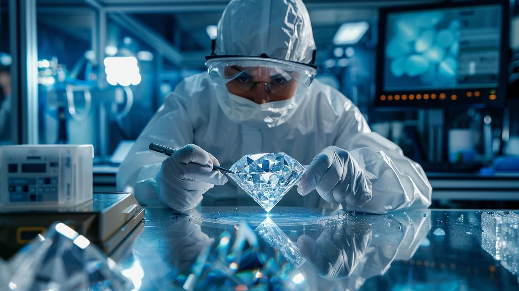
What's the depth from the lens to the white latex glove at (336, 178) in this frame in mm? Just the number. 802
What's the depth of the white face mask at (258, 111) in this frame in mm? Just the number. 933
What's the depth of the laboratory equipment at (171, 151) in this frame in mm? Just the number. 798
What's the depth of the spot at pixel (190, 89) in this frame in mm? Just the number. 1085
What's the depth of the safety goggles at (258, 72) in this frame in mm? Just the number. 906
